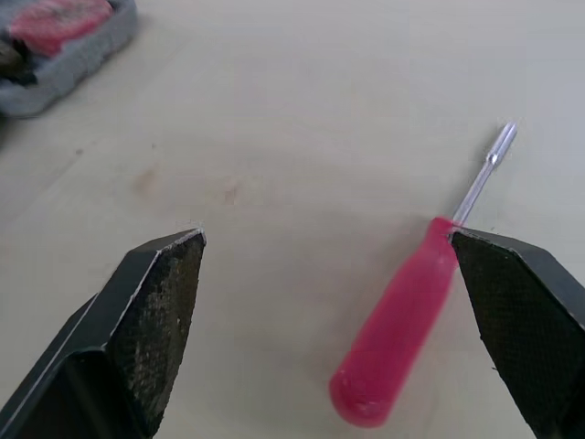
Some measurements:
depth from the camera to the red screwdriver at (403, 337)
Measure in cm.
11.8 centimeters.
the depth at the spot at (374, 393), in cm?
10.8 centimeters.
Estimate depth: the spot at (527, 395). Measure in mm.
67 millimeters.
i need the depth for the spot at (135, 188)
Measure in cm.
17.2 centimeters.
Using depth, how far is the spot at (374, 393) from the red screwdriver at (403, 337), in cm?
2.1 centimeters.
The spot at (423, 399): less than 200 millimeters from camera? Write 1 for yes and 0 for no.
1
